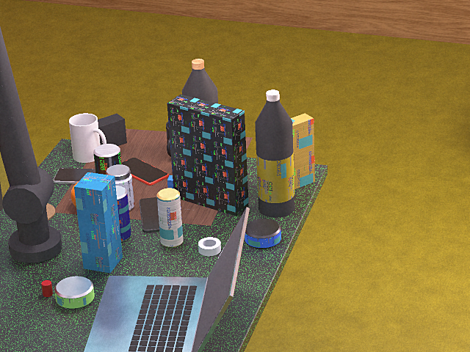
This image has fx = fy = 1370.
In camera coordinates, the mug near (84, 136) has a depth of 3.53 m.
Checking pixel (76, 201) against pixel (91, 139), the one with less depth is pixel (76, 201).
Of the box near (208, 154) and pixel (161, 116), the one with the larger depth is pixel (161, 116).
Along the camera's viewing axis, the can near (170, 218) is 3.14 m out.
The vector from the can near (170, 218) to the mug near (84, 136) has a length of 0.50 m.
